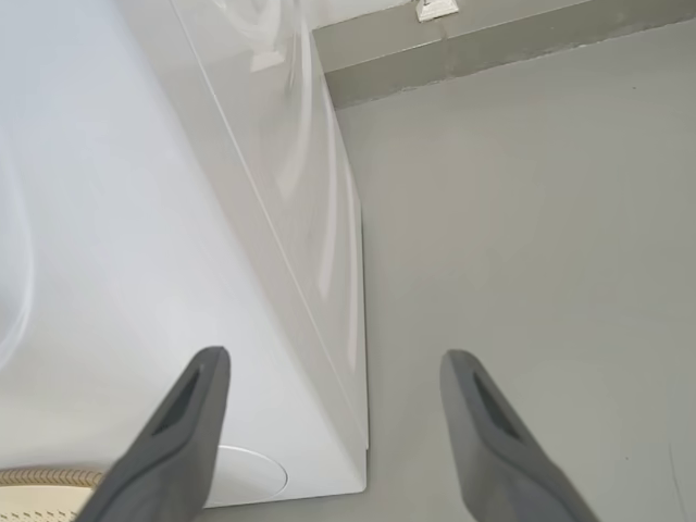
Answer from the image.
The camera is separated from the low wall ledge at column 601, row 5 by 812 millimeters.
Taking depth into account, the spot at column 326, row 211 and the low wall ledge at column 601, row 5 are 641 millimeters apart.
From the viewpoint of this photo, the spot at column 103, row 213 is 225 millimeters away.
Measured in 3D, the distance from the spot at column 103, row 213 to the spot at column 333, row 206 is 272 millimeters.
